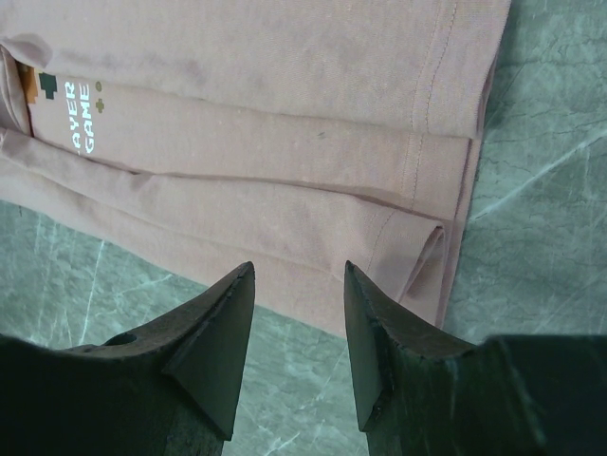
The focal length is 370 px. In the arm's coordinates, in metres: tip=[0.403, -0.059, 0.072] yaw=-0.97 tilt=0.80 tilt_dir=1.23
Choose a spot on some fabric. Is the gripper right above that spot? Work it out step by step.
Fabric: pixel (298, 140)
Where the gripper would land: (352, 241)
Offset right in the image ~ -0.035 m
Offset up in the image ~ 0.050 m
Image right, in the arm's axes = (cos(yaw), sin(yaw)) = (cos(-0.97), sin(-0.97)) = (0.565, -0.825)
Image up, in the arm's axes = (-sin(yaw), cos(yaw)) = (0.825, 0.565)
Move = offset right * image right + offset up * image up = -0.035 * (0.565, -0.825) + 0.050 * (0.825, 0.565) = (0.021, 0.057) m
New position = tip + move = (0.403, -0.059) + (0.021, 0.057) = (0.424, -0.002) m
Length of the move = sqrt(0.021**2 + 0.057**2) = 0.061 m
Lined up (within 0.02 m)? 0.061 >= 0.02, so no
